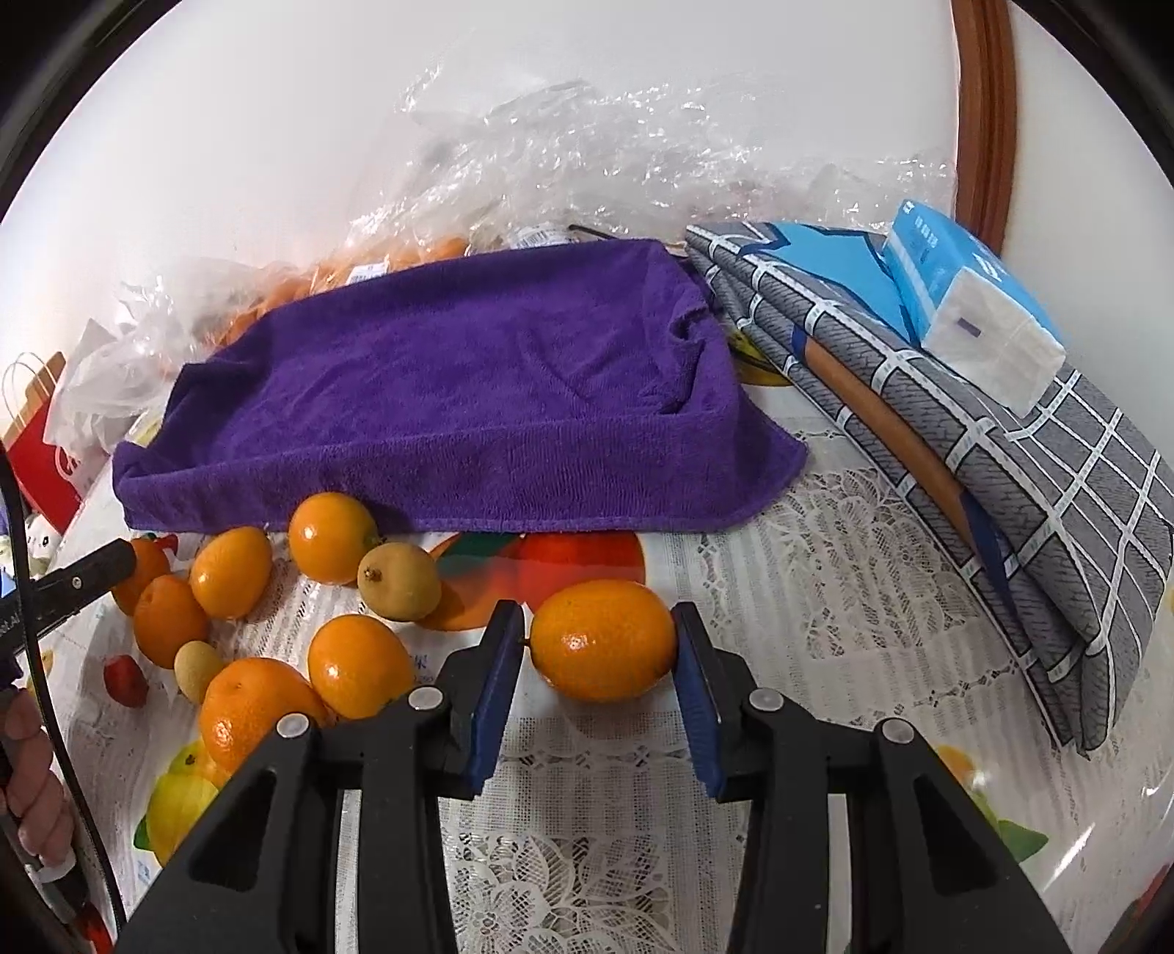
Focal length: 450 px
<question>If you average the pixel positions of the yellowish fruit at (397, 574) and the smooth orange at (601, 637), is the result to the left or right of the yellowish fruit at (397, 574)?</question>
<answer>right</answer>
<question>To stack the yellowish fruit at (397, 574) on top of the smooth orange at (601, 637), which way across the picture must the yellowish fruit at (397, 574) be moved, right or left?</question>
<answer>right</answer>
